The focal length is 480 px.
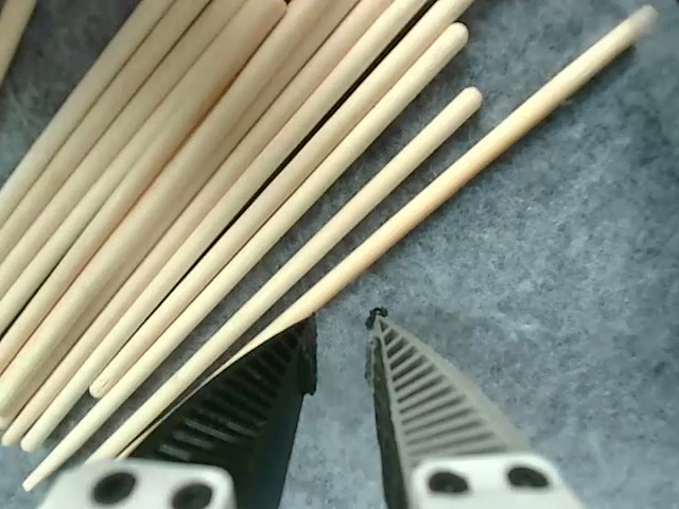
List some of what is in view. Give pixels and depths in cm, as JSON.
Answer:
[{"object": "outermost chopstick", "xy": [455, 175], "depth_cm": 11.8}, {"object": "loose chopsticks", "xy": [211, 202], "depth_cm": 12.8}]

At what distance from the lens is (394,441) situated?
0.087 m

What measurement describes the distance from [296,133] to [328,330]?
0.185 feet

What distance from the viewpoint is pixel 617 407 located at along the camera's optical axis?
13.5cm

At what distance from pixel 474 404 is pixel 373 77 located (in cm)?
7.5

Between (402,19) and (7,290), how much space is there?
0.134 m

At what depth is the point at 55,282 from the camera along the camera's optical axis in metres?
0.137

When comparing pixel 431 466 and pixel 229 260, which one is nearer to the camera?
pixel 431 466

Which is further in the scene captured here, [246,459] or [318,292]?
[318,292]

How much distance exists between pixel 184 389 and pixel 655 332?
13.4 centimetres

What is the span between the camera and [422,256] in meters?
0.129

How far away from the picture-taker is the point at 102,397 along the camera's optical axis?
151 millimetres

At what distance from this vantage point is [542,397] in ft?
0.449

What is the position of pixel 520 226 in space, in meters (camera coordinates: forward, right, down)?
(0.123, 0.046, -0.007)

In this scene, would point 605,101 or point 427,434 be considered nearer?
point 427,434

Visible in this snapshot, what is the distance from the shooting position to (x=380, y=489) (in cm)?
15.3

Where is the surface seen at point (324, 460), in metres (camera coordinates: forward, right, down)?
(0.152, -0.005, 0.065)

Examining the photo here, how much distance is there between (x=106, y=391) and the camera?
0.491ft
